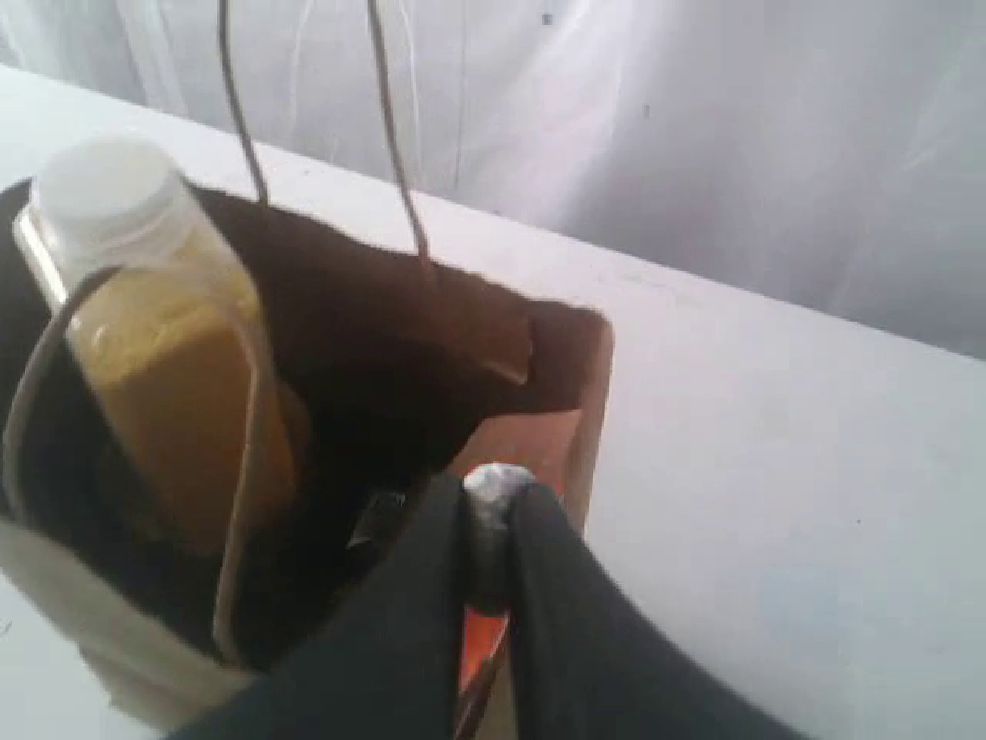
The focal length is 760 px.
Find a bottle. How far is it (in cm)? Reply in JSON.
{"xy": [156, 346], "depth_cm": 22.3}
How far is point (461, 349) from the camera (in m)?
0.306
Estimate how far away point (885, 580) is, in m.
0.477
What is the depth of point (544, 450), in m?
0.274
